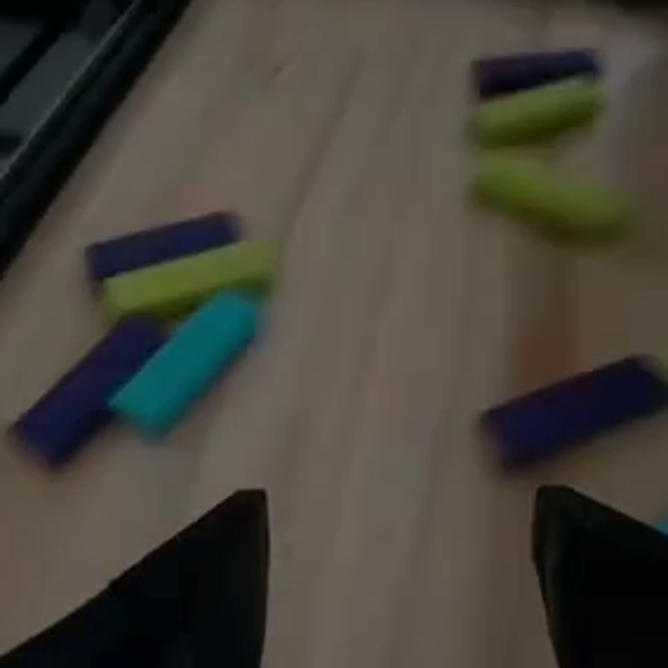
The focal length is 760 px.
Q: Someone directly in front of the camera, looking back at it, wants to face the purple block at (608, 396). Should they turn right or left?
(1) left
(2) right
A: 1
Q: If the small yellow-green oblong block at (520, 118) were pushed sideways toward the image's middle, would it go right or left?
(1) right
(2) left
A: 2
